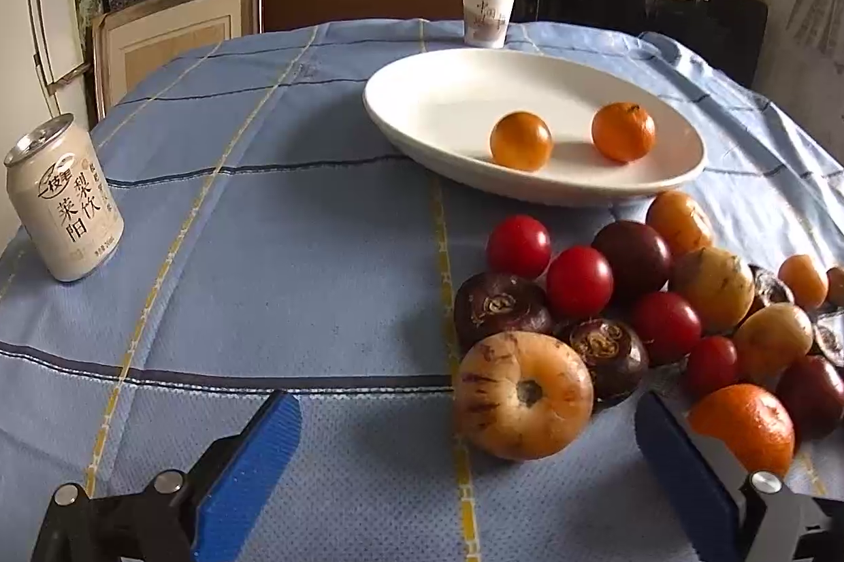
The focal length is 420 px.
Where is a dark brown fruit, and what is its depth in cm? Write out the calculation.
Location: (490, 302)
Endpoints: (453, 316), (545, 296)
Apparent size = √((545 − 453)² + (316 − 296)²) = 94 px
Physical size ≈ 4.0 cm
Distance from the camera = focal length × physical size ÷ apparent size = 420 × 4.0 ÷ 94 = 17.9 cm
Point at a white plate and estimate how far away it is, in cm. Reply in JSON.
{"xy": [440, 103], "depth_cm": 32.9}
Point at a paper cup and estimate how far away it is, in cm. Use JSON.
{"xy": [486, 5], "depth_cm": 44.6}
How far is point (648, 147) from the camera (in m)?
0.269
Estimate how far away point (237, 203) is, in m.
0.234
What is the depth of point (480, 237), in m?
0.226
